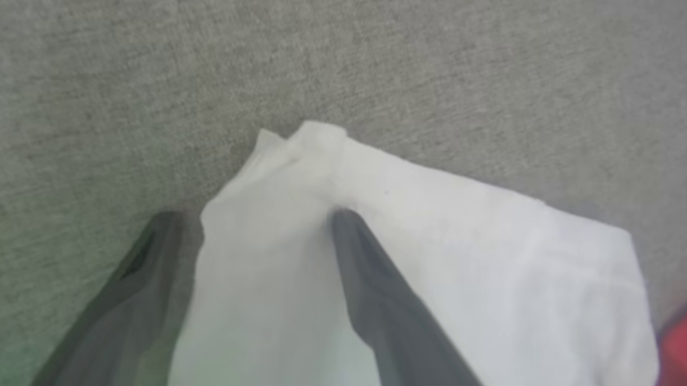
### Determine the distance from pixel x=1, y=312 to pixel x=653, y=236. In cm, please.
Around 18.6 cm.

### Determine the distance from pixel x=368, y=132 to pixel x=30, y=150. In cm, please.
Around 7.3 cm.

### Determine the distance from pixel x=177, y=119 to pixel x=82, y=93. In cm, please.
Around 1.8 cm.

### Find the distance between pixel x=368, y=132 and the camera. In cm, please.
Around 10.1 cm.

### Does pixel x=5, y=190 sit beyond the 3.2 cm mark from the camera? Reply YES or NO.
YES.

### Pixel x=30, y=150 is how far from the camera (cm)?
Around 6.5 cm.

